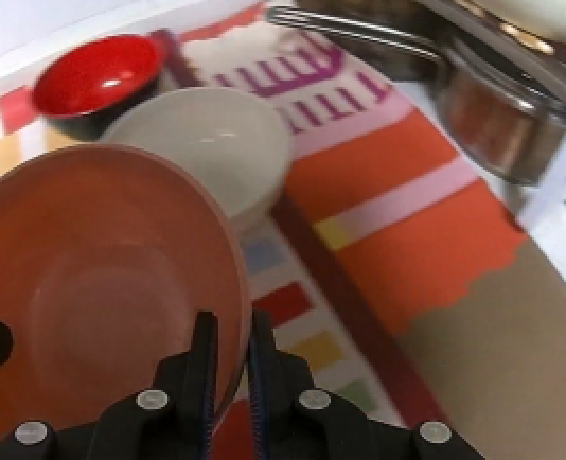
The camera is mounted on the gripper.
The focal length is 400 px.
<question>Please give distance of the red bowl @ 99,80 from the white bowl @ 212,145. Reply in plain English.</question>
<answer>It comes to 0.148 m.</answer>
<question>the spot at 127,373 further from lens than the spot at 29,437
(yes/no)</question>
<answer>yes</answer>
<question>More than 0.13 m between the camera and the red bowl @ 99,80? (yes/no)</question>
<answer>yes</answer>
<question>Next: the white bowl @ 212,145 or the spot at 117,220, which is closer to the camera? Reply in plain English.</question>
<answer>The spot at 117,220 is nearer the lens.</answer>
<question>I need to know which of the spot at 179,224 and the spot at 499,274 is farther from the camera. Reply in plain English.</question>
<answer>The spot at 499,274 is more distant.</answer>
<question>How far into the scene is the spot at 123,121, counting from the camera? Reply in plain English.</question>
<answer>It's roughly 0.261 m from the lens.</answer>
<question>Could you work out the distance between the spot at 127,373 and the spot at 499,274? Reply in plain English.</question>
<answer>Somewhere around 0.242 m.</answer>
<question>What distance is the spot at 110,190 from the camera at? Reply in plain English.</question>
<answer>Roughly 0.148 m from the viewpoint.</answer>
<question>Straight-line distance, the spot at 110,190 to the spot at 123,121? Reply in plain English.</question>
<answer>Best guess: 0.136 m.</answer>
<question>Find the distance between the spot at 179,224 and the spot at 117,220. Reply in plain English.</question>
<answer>~0.032 m</answer>
